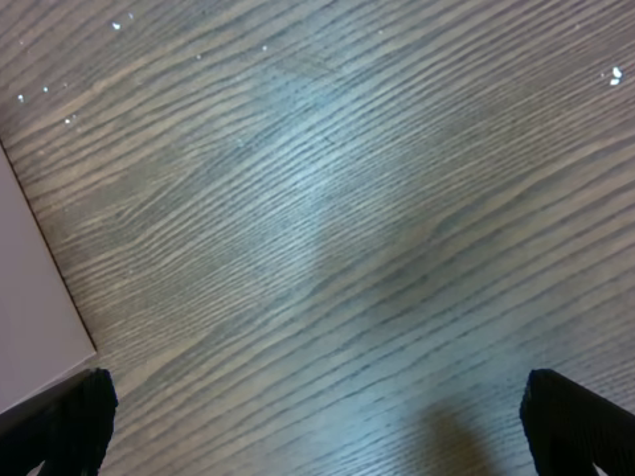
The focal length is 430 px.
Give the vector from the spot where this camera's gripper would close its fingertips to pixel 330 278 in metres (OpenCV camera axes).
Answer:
(0.009, -0.011, 0.159)

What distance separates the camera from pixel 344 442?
267 millimetres

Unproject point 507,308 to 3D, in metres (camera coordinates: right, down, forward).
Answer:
(0.108, 0.040, 0.245)

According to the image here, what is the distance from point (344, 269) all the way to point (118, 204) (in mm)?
144

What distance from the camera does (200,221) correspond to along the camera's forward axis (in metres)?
0.258

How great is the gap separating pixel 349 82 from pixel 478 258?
122 millimetres

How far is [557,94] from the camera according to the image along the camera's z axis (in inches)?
8.94

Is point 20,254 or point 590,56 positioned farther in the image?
point 20,254

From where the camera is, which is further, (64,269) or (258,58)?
(64,269)

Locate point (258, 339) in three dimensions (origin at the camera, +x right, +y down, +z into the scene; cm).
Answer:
(-3.6, 6.2, 26.4)

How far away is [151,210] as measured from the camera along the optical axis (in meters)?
0.260

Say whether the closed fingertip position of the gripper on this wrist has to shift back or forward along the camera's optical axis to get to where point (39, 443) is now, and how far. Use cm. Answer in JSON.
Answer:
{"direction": "back", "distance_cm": 2.3}

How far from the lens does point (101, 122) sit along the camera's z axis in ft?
0.841

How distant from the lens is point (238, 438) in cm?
27.5

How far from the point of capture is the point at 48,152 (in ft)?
0.862

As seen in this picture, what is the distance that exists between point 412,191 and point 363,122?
0.047m

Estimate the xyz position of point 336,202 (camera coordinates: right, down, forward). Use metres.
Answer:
(0.011, -0.020, 0.248)

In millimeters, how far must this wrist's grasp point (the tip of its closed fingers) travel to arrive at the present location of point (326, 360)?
171

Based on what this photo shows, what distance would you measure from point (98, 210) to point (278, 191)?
0.115 m

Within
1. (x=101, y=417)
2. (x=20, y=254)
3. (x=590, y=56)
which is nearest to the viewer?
(x=101, y=417)

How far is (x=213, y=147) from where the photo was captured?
9.88 inches

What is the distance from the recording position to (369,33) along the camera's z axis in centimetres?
23.3

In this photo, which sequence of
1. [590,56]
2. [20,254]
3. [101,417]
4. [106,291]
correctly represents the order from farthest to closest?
[106,291] → [20,254] → [590,56] → [101,417]

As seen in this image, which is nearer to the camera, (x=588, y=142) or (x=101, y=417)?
(x=101, y=417)

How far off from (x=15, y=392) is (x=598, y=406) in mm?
248

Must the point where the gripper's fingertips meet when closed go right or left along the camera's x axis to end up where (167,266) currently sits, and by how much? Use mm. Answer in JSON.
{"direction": "left", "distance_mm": 91}

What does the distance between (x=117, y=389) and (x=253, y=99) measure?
0.206 metres
